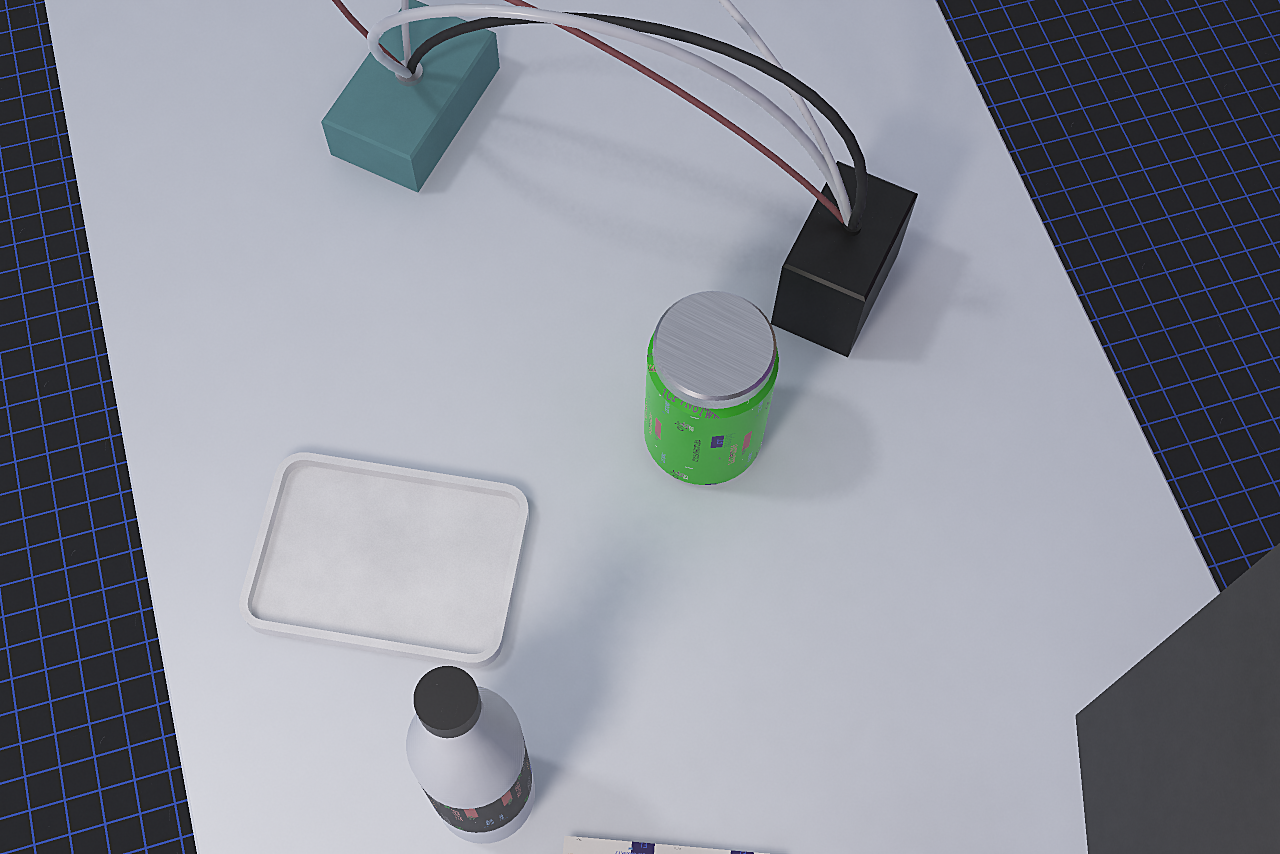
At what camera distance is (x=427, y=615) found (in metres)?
0.94

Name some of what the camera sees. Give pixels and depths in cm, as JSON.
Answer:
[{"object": "jar", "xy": [709, 387], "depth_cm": 87.1}]

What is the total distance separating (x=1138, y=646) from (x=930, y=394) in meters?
0.21

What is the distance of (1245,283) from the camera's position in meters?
2.01

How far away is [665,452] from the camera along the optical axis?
95.6cm

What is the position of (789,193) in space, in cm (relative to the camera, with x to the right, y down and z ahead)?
(10.7, -16.7, 108.0)

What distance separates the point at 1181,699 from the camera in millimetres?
684

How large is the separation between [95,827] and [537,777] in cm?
99.7

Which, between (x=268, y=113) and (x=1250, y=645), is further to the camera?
(x=268, y=113)

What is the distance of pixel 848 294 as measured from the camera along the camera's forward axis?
0.95 m

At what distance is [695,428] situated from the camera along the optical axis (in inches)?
35.46

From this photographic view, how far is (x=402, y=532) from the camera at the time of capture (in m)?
0.97

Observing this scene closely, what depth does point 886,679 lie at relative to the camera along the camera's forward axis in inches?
36.79

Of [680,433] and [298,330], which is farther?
[298,330]

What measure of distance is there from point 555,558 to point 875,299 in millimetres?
285

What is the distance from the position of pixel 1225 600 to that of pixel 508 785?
0.36 metres

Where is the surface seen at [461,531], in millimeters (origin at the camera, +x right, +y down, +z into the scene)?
(-115, 67, 967)

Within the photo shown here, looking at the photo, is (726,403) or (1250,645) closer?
(1250,645)
